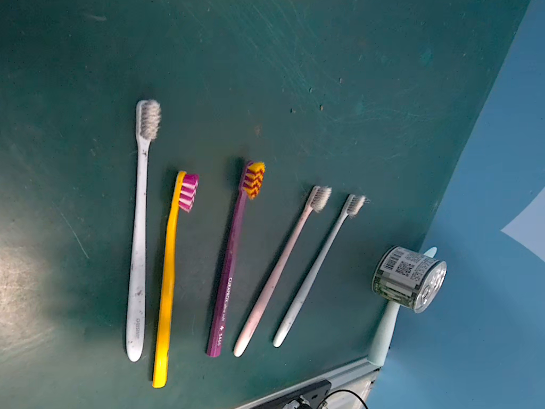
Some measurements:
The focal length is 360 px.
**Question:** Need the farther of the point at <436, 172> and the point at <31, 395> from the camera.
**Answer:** The point at <436, 172>.

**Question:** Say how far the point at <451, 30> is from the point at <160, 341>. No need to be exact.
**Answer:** 441 mm.

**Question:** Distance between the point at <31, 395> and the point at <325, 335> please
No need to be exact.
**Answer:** 406 mm.

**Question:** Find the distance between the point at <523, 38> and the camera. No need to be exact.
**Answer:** 638 mm.

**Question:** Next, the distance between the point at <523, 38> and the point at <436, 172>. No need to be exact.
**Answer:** 193 mm.

